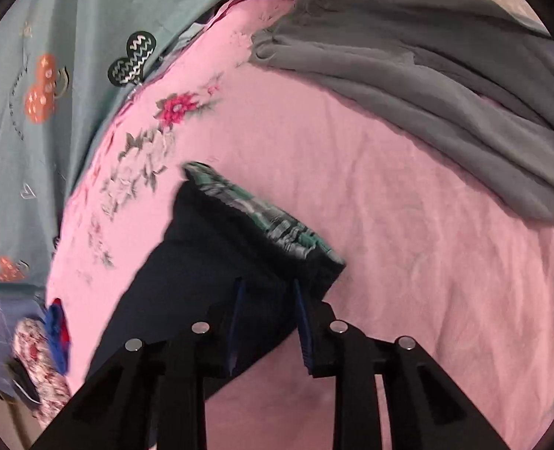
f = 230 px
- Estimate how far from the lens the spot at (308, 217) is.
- Somewhere near 147 millimeters.
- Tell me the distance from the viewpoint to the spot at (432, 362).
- Estimated at 52 millimeters.
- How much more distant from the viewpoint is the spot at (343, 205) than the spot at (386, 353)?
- Something like 72 millimeters.
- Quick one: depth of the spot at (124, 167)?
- Depth: 308 millimeters.
